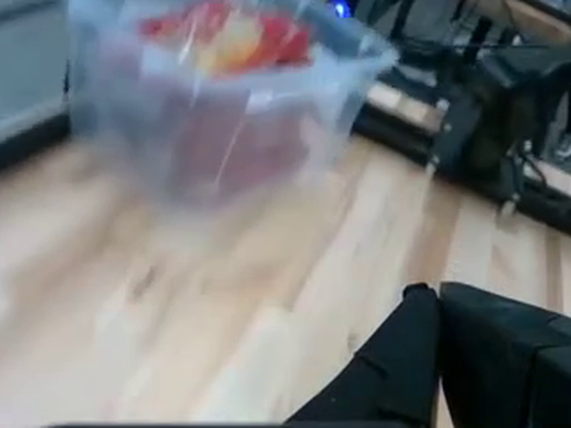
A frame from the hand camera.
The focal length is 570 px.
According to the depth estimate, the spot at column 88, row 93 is 510 mm from the camera.
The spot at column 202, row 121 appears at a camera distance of 437 mm.
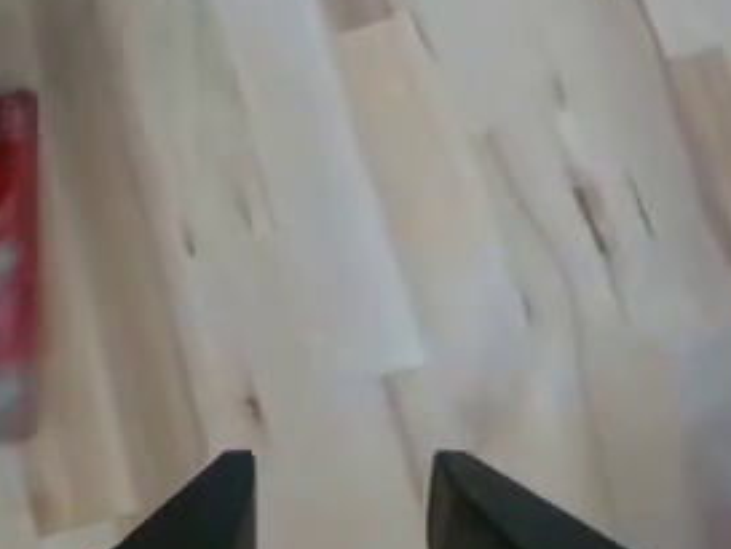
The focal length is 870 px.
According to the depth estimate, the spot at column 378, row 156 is 356 mm from the camera.
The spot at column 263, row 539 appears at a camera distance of 315 mm.
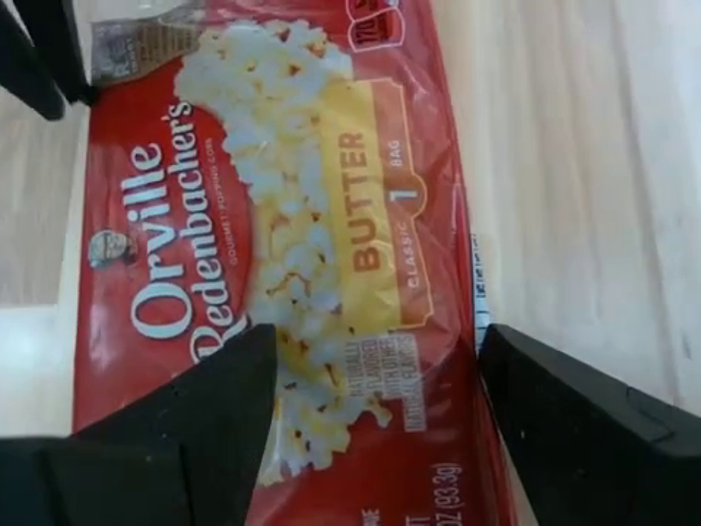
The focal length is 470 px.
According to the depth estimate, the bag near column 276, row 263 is 110 mm from the camera.
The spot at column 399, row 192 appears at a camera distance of 111 mm.
